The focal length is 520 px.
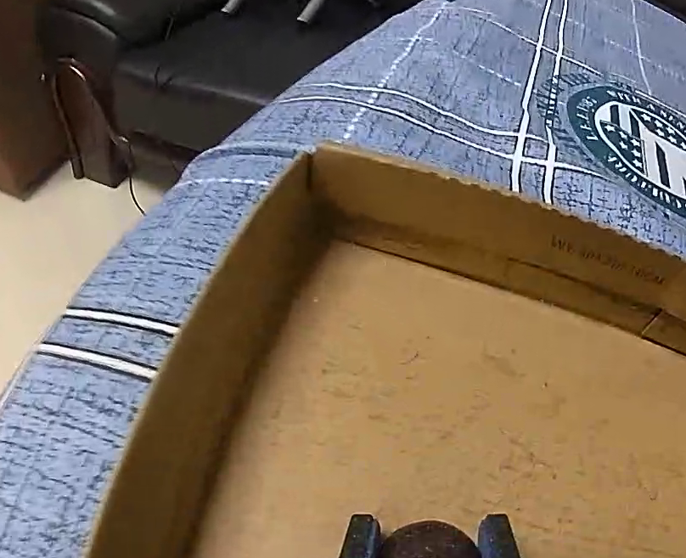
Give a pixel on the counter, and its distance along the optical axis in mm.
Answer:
[451,61], 270 mm

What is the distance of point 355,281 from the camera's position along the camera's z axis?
0.168 meters

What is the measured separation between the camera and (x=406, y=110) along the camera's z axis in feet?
0.759

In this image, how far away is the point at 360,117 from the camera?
0.223m

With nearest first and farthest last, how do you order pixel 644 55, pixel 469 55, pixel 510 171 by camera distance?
pixel 510 171 < pixel 469 55 < pixel 644 55

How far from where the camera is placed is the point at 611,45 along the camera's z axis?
346 mm

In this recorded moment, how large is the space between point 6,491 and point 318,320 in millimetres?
108

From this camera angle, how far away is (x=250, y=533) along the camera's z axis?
0.384 feet

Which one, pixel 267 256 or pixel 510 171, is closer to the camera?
pixel 267 256

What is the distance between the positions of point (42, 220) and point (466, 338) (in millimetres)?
1384

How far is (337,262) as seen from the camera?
172 mm

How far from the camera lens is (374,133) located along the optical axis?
21.6 centimetres

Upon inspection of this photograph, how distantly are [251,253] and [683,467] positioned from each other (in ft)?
0.494

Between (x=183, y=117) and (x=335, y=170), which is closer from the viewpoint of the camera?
(x=335, y=170)

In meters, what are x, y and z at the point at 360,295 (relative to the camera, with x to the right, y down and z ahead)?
(0.005, 0.005, 0.164)

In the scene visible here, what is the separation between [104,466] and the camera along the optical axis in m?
0.124

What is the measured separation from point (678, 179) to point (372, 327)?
8.18 inches

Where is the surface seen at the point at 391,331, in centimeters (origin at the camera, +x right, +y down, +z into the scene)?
(1.5, 1.6, 15.8)
